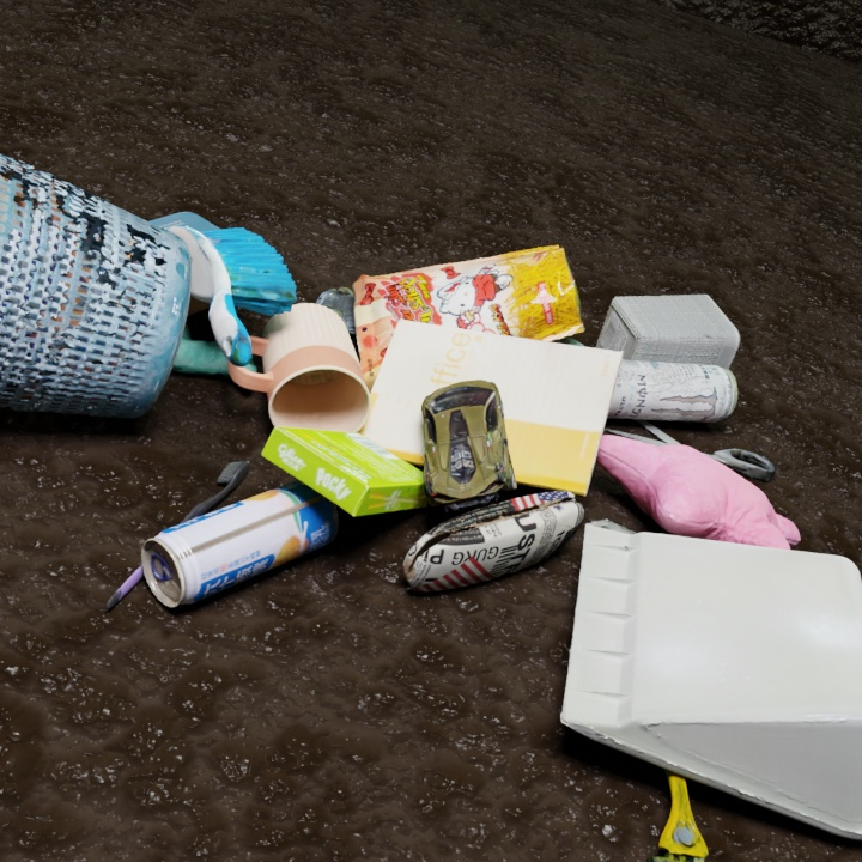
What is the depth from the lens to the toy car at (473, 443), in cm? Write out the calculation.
Opposite edges: (466, 380), (466, 504)
Actual size across the view ≈ 9.8 cm
Size in the image = 504 − 380 = 124 px
Focal length ≈ 1100 px
Depth = focal length × actual size ÷ size in the image = 1100 × 9.8 ÷ 124 = 86.9 cm
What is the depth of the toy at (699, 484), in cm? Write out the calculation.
Opposite edges: (603, 436), (800, 539)
Actual size across the view ≈ 19.0 cm
Size in the image = √((800 − 603)² + (539 − 436)²) = 222 px
Depth = focal length × actual size ÷ size in the image = 1100 × 19.0 ÷ 222 = 94.1 cm
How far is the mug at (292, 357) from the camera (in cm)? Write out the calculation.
Opposite edges: (228, 369), (362, 369)
Actual size across the view ≈ 11.3 cm
Size in the image = 362 − 228 = 134 px
Depth = focal length × actual size ÷ size in the image = 1100 × 11.3 ÷ 134 = 92.8 cm
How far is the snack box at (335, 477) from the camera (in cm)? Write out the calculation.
Opposite edges: (275, 428), (413, 508)
Actual size across the view ≈ 12.2 cm
Size in the image = √((413 − 275)² + (508 − 428)²) = 160 px
Depth = focal length × actual size ÷ size in the image = 1100 × 12.2 ÷ 160 = 83.9 cm
